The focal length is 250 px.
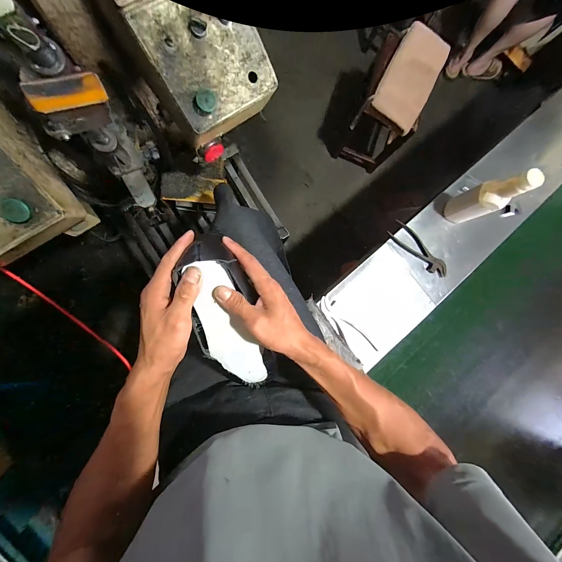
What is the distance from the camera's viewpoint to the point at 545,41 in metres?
1.40

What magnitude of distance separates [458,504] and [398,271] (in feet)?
1.69

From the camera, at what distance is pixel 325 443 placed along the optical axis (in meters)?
0.32

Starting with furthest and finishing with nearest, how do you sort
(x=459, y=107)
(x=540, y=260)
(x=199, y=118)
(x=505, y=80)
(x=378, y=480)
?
(x=459, y=107)
(x=505, y=80)
(x=540, y=260)
(x=199, y=118)
(x=378, y=480)

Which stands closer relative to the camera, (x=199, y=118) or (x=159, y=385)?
(x=159, y=385)

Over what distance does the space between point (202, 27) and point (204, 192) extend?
1.641ft

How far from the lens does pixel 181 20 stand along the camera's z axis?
1.595 ft

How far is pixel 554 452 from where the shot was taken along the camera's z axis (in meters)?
0.81

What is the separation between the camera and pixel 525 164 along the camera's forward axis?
2.437 ft

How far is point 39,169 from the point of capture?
52.1 cm

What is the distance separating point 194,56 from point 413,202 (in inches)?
42.27

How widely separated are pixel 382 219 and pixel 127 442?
1311 mm

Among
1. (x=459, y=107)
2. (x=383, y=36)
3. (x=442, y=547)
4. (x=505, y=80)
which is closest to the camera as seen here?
(x=442, y=547)

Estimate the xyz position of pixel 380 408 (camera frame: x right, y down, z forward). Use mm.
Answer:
(128, 163, 321)

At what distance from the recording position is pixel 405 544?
0.719 ft

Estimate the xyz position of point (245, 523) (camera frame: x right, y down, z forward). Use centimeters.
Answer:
(-3.2, 21.9, 22.6)

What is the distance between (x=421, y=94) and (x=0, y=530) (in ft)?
6.04

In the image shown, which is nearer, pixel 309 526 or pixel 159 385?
pixel 309 526

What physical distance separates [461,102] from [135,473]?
8.530 feet

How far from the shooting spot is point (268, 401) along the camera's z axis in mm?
399

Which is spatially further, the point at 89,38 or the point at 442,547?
the point at 89,38

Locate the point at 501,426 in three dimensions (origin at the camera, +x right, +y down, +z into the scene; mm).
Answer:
(779, 516, 886)

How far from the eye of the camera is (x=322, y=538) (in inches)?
8.68
